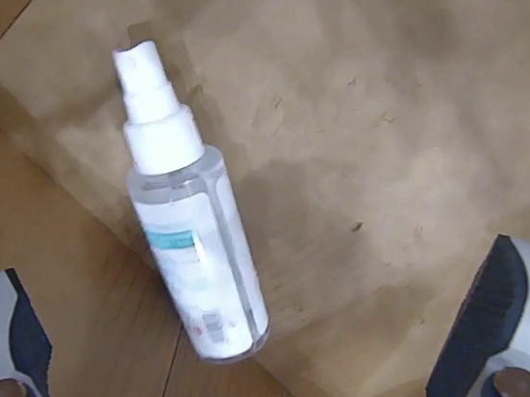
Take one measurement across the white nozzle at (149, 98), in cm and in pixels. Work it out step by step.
True size: about 4.6 cm
Endpoints: (131, 47), (174, 170)
Size in pixels = sqrt((174 - 131)^2 + (170 - 47)^2) = 130 px
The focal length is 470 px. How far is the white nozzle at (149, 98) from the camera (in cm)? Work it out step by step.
Depth = focal length * true size / size in pixels = 470 * 4.6 / 130 = 16.6 cm
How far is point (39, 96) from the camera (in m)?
0.195
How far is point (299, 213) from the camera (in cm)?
22.1
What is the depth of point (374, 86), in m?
0.189
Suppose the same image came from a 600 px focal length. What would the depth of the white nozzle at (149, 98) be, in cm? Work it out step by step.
Depth = focal length * true size / size in pixels = 600 * 4.6 / 130 = 21.2 cm
